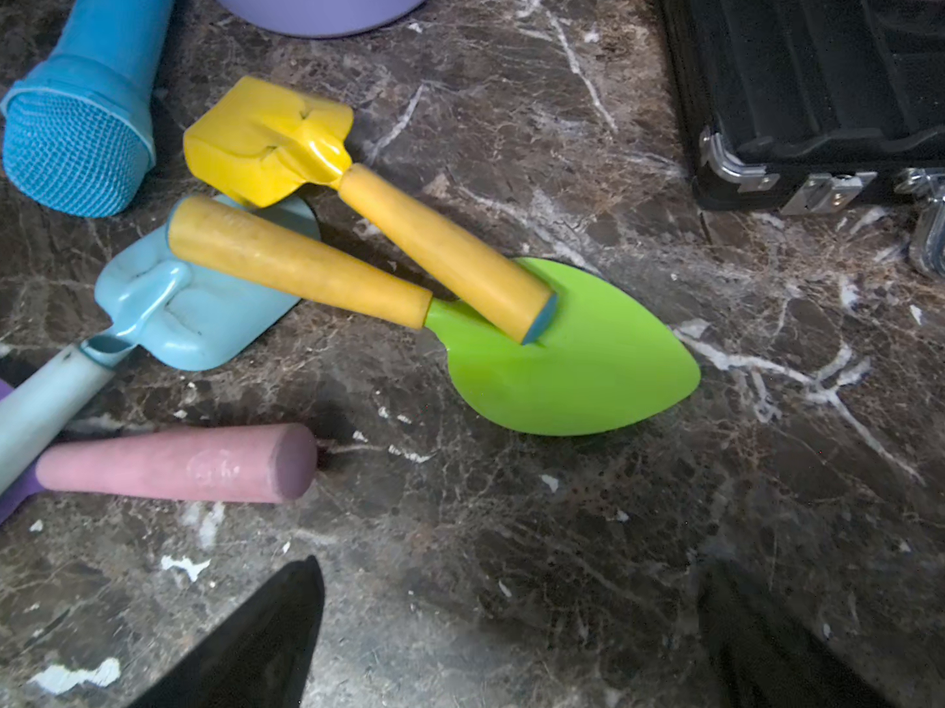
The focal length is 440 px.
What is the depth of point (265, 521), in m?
0.17
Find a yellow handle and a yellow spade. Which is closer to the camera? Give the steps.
Yellow handle: pixel (226, 240), depth ≈ 17.0 cm
Yellow spade: pixel (265, 140), depth ≈ 19.4 cm
Compare the depths: 17.0 < 19.4
Answer: yellow handle
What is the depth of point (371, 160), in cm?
22.5
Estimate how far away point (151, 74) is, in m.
0.22
